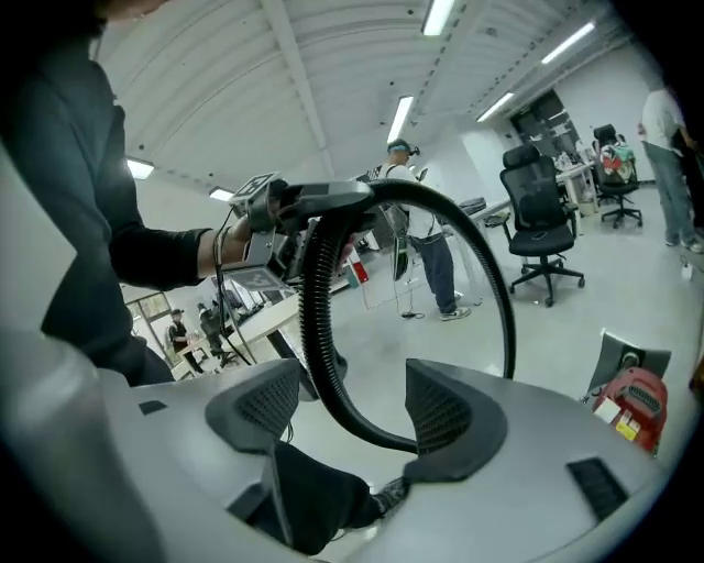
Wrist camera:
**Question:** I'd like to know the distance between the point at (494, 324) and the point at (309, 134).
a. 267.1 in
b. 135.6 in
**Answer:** b

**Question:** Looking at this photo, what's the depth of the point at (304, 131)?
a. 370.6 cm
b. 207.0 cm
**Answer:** b

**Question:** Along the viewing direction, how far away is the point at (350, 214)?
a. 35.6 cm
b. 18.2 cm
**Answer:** b

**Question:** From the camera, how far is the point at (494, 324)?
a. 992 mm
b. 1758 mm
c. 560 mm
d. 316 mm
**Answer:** a

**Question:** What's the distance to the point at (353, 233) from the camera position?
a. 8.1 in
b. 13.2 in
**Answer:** a

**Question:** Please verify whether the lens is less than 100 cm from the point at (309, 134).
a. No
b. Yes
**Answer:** a

